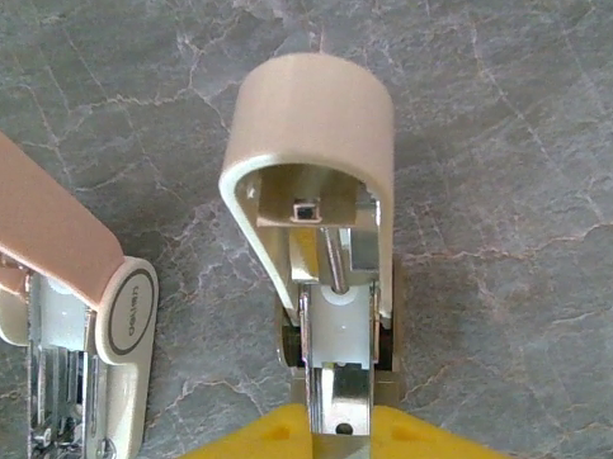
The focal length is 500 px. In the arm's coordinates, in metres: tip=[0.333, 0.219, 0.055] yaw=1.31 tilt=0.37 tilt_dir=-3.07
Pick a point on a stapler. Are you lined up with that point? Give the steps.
Stapler: at (39, 245)
Spot straight below the gripper: (357, 394)
Error right in the picture ≈ -0.052 m
Error up in the picture ≈ 0.037 m
Picture right, in the arm's axes = (cos(yaw), sin(yaw)) = (cos(1.31), sin(1.31)) = (0.258, 0.966)
Picture up, in the arm's axes = (-sin(yaw), cos(yaw)) = (-0.966, 0.258)
Move = error right × picture right + error up × picture up = -0.052 × (0.258, 0.966) + 0.037 × (-0.966, 0.258) = (-0.049, -0.041) m
Goal = tip + move = (0.333, 0.219) + (-0.049, -0.041) = (0.284, 0.178) m
Distance to move = √((-0.049)² + (-0.041)²) = 0.064 m
Lined up (within 0.02 m)? 0.064 ≥ 0.02, so no
